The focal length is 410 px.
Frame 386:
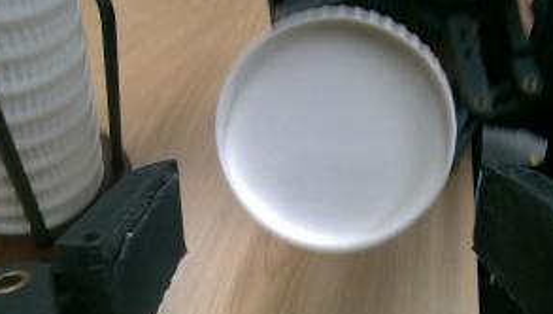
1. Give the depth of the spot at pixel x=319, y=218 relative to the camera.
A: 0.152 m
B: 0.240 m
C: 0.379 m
A
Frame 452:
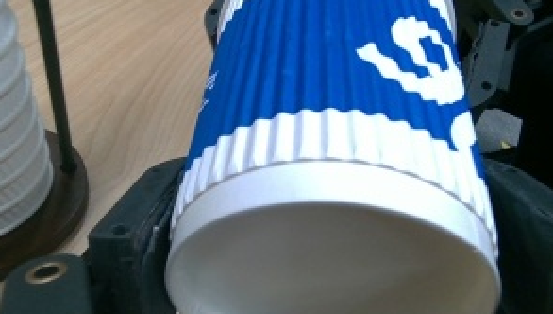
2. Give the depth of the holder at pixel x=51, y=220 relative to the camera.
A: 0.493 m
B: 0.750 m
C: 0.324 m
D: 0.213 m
D
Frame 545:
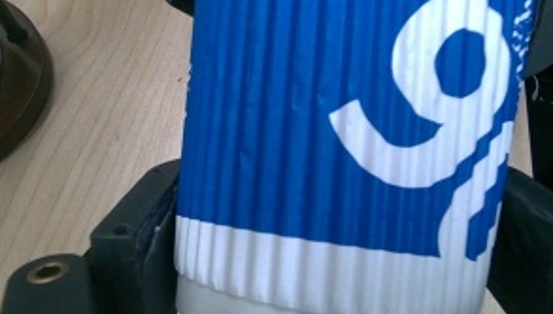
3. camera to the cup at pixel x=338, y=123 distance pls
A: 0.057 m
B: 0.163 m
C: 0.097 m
A
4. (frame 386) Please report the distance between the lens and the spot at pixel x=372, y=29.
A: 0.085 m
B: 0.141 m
B
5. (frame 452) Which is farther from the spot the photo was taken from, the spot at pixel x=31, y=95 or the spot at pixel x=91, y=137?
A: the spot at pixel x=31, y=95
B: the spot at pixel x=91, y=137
B
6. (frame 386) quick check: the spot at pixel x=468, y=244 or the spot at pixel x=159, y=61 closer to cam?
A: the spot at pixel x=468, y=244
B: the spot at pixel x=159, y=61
A
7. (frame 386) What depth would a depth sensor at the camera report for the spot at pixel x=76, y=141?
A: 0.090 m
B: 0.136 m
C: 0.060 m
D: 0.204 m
D
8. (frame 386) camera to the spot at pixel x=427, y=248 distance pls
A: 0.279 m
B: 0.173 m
A
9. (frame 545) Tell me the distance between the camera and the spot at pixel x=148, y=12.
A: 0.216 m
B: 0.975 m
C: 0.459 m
A
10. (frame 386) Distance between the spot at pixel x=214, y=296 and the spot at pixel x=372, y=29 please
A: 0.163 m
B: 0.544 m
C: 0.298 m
A
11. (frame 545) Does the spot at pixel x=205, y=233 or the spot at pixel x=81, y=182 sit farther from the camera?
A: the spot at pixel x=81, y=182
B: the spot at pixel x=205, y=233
A
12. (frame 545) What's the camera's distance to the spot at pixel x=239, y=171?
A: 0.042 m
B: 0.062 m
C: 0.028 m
B
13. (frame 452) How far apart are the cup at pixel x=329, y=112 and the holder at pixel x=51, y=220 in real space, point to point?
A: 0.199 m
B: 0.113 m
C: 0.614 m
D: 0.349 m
A
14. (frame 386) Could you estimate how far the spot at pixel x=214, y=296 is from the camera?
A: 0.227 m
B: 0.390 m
A
